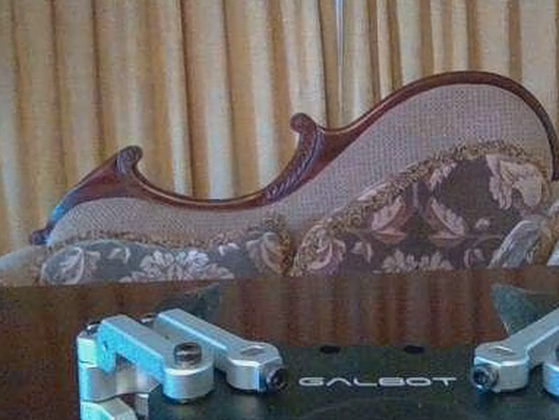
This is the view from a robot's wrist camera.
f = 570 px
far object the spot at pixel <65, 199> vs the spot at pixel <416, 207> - the spot at pixel <65, 199>
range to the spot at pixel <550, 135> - 1.7 m
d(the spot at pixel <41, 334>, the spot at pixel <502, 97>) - 1.5 m
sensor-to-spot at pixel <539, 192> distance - 1.5 m
